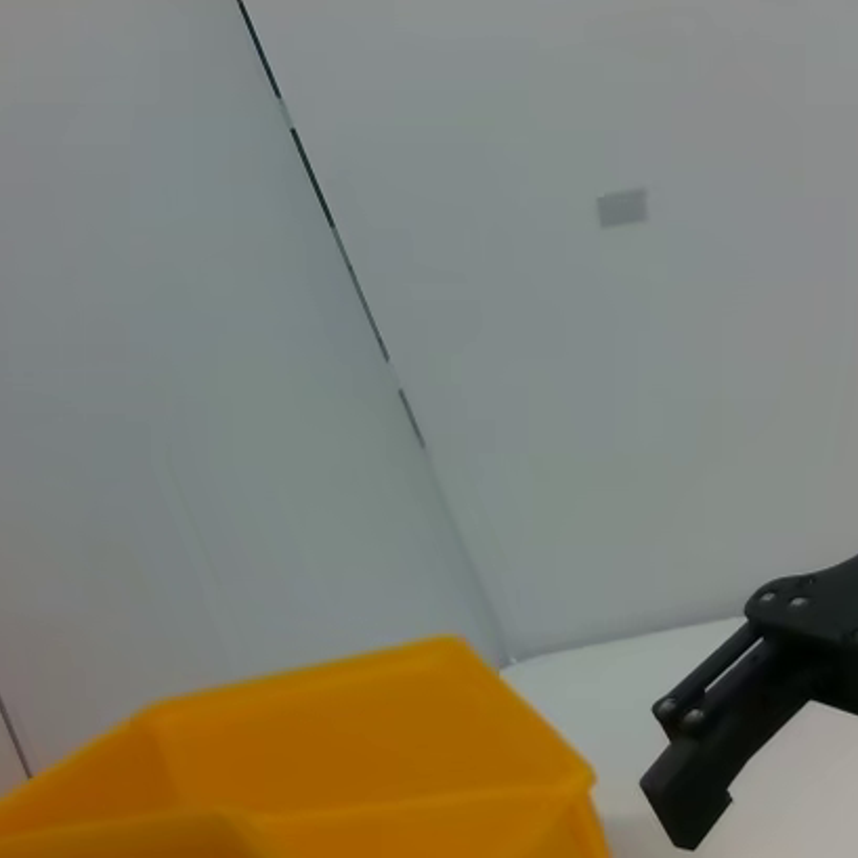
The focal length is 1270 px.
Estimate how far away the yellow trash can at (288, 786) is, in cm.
53.0
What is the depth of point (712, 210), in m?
0.761
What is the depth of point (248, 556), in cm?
76.5
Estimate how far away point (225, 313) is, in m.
0.814
